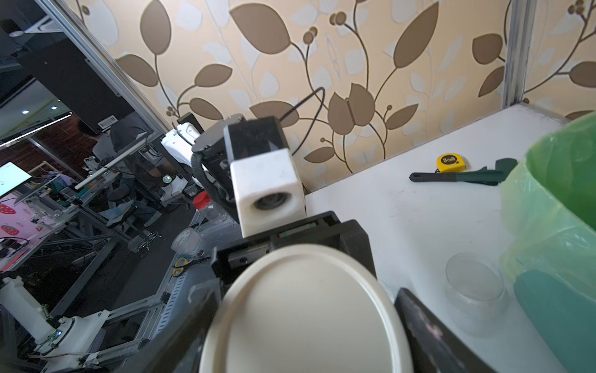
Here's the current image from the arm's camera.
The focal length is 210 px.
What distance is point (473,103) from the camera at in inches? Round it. 26 inches
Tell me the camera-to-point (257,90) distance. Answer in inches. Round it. 25 inches
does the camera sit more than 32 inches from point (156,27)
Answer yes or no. No
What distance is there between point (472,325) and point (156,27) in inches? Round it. 36 inches
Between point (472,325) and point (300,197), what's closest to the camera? Point (300,197)
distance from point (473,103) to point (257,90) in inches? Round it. 27 inches
